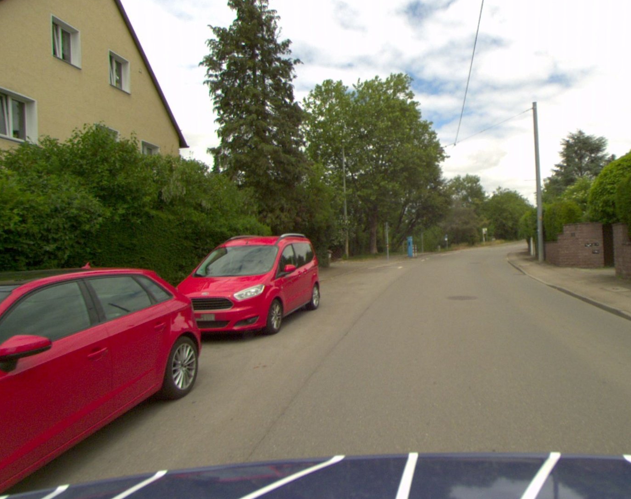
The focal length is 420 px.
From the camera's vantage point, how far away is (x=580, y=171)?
47.8 metres

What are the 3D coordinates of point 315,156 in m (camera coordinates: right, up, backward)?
(0.40, 7.02, -32.33)

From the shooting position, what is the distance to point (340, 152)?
108ft

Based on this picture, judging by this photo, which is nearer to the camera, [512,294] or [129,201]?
[129,201]

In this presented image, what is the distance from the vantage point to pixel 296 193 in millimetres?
18827

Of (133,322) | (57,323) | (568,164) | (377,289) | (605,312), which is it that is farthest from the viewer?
(568,164)

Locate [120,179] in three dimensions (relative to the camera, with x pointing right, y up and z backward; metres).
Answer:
(-3.58, 1.35, -9.23)

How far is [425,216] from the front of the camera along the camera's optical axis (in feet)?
158

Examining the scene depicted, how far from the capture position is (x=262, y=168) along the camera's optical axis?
1653 centimetres

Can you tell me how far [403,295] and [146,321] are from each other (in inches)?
353

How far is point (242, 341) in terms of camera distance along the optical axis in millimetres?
7167

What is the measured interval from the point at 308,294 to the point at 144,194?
3809mm

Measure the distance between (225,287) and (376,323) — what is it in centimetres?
295

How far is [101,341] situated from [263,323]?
3.42m

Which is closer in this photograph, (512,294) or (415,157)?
(512,294)

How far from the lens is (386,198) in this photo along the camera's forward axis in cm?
3610

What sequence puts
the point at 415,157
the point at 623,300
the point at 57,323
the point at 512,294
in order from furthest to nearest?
the point at 415,157 → the point at 512,294 → the point at 623,300 → the point at 57,323

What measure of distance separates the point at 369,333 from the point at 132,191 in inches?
213

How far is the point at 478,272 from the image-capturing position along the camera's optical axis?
1975cm

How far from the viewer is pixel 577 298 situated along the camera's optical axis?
10042 millimetres

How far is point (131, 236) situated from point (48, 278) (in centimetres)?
191

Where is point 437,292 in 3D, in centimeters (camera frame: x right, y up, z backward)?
(404, -140, -1322)

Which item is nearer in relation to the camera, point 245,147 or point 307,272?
point 307,272
